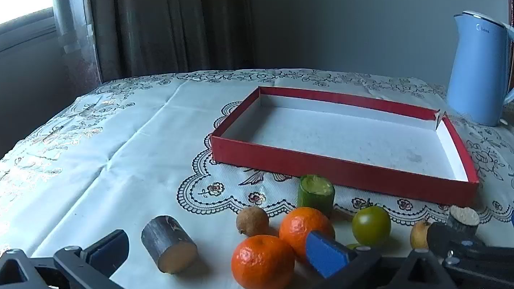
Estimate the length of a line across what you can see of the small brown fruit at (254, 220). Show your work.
Physical size ≈ 2.7 cm
Edges: (236, 224), (268, 218)
Size in the image = √((268 - 236)² + (224 - 218)²) = 33 px
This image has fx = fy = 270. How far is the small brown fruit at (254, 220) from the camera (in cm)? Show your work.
Distance = focal length · physical size / size in the image = 270 · 2.7 / 33 = 22.1 cm
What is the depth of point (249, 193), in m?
0.26
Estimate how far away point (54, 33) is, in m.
0.68
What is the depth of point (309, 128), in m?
0.36
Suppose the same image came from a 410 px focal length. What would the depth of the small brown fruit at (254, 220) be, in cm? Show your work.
Distance = focal length · physical size / size in the image = 410 · 2.7 / 33 = 33.5 cm
